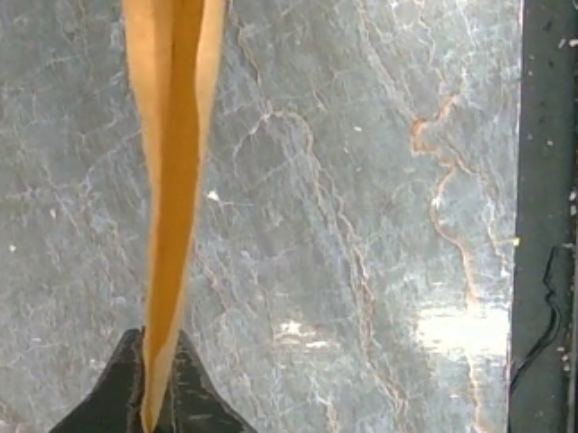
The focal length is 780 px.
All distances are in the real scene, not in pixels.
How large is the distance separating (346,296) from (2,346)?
0.527ft

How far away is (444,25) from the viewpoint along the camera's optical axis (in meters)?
0.325

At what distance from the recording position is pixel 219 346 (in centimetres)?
34.3

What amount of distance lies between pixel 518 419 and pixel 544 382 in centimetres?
2.0

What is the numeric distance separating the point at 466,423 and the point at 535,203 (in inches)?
3.83

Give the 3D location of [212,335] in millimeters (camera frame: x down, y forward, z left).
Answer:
(53, 343, 35)

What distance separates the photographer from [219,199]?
33.6 cm

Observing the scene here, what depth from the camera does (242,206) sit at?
336mm

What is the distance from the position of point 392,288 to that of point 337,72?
94 mm

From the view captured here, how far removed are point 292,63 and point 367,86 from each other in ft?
0.106

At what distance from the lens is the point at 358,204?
334 mm

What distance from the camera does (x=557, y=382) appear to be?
13.48 inches

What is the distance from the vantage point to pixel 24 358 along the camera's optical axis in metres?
0.348

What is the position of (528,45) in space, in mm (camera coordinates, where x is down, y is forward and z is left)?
(-67, 326, -93)

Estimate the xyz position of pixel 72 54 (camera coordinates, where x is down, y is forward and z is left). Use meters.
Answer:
(-0.071, 0.331, 0.095)

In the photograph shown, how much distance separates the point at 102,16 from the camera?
32.8 centimetres

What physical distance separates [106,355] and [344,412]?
4.31 inches

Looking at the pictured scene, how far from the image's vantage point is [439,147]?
1.083ft
